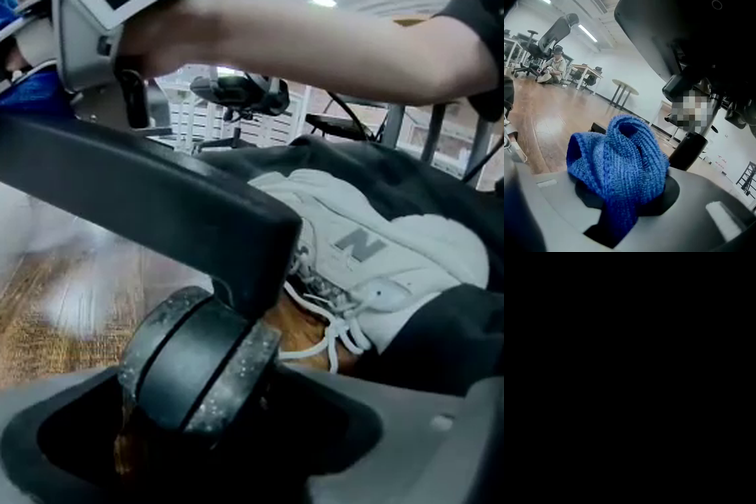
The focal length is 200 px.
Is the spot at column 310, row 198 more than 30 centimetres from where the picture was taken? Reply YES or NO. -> NO
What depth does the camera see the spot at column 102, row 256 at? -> ~16.4 centimetres
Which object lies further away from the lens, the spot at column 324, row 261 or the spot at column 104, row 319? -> the spot at column 324, row 261
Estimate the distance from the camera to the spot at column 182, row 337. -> ~5.9 centimetres
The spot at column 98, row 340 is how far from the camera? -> ~9.4 centimetres
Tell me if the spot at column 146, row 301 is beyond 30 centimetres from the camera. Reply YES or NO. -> NO
